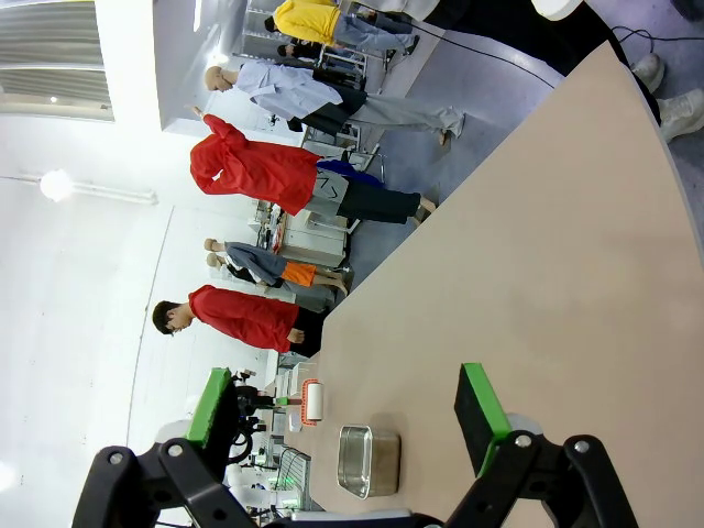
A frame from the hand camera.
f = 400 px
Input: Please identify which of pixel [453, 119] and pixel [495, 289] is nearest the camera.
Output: Pixel [495, 289].
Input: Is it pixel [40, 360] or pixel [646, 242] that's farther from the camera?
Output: Pixel [40, 360].
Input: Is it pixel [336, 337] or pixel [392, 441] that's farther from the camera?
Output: Pixel [336, 337].
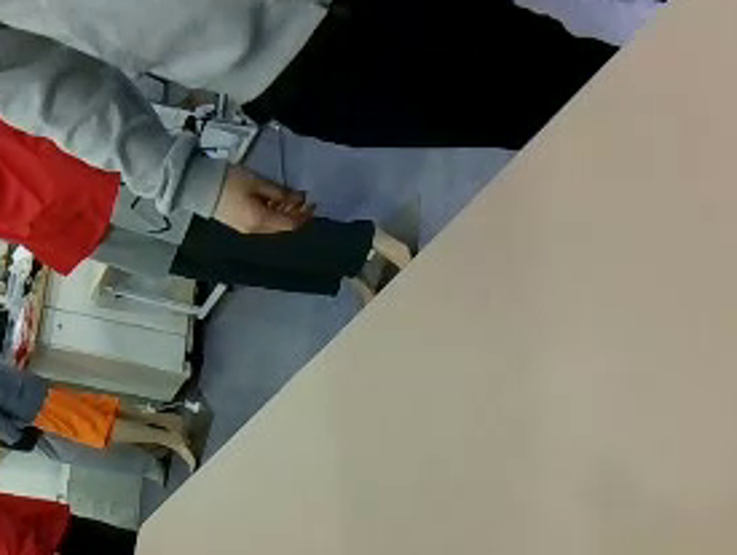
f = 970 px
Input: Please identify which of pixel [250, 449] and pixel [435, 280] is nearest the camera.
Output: Pixel [435, 280].
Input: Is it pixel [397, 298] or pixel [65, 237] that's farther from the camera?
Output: Pixel [65, 237].
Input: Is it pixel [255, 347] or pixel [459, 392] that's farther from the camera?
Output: Pixel [255, 347].
